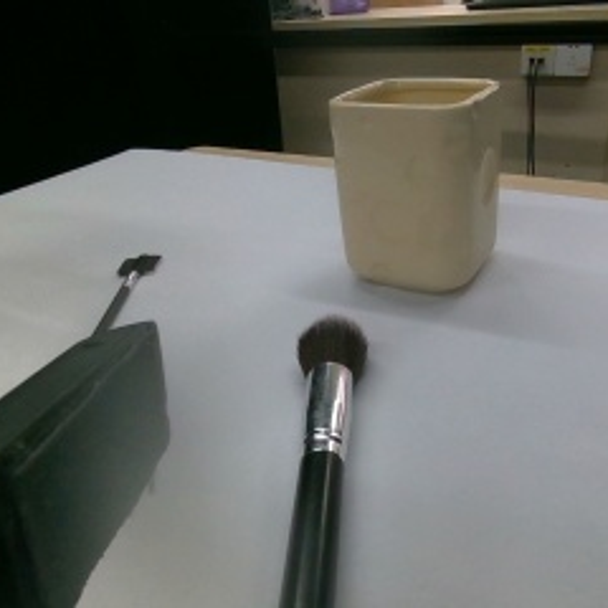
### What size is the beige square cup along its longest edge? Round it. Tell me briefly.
Around 13 centimetres long.

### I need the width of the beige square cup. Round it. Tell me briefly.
It measures about 9 centimetres.

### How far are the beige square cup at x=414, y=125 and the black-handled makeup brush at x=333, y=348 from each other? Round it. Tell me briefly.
It comes to 12 centimetres.

